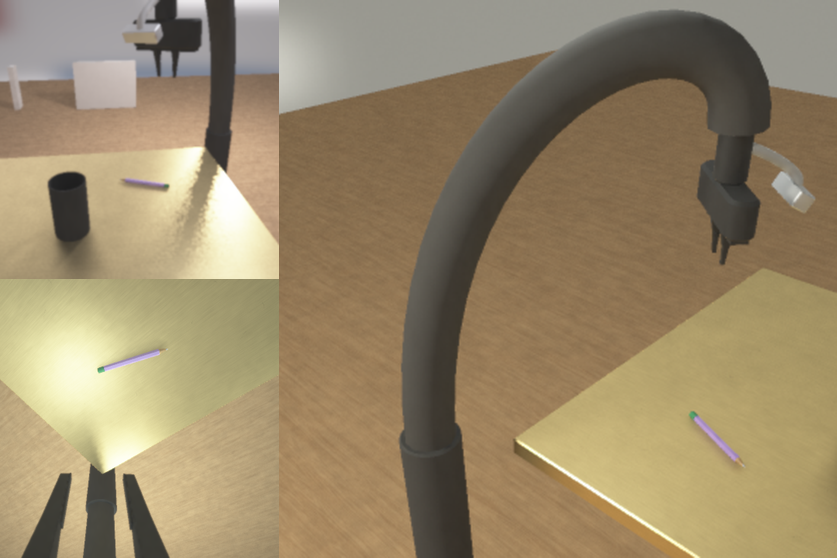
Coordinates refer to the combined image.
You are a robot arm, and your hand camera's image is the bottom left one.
The distance from the camera to the pencil at <130, 360> is 34 cm.
The depth at point <4, 517> is 153 cm.
The camera sees point <13, 398> at a depth of 101 cm.
In camera coordinates, point <119, 479> has a depth of 147 cm.
The distance from the camera to point <265, 424> is 139 cm.
The camera's distance to point <158, 508> comes out to 170 cm.
